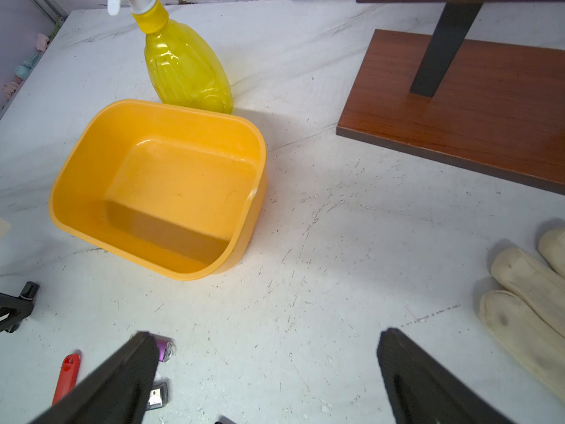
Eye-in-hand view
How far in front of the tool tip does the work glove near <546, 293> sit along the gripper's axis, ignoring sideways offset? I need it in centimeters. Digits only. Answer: 8.5
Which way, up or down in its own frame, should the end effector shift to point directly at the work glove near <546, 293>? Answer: down
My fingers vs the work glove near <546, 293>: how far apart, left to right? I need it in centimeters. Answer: right: 23.1
